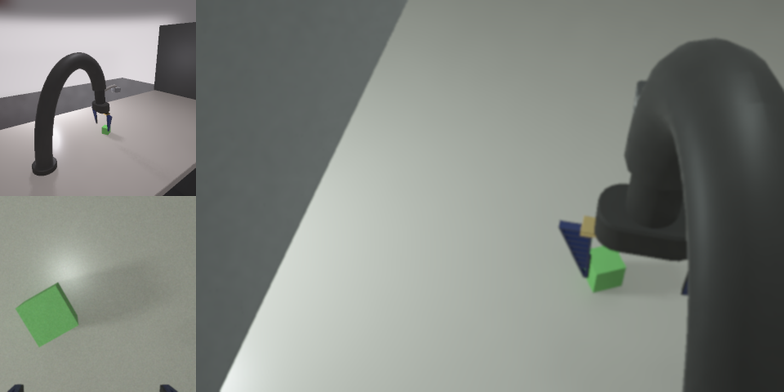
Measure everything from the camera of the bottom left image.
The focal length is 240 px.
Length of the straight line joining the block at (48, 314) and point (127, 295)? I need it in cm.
7.8 cm
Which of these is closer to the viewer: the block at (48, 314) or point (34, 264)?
the block at (48, 314)
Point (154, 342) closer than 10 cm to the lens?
nope
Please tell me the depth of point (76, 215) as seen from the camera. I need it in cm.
20.4 cm
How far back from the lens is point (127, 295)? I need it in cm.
21.9 cm
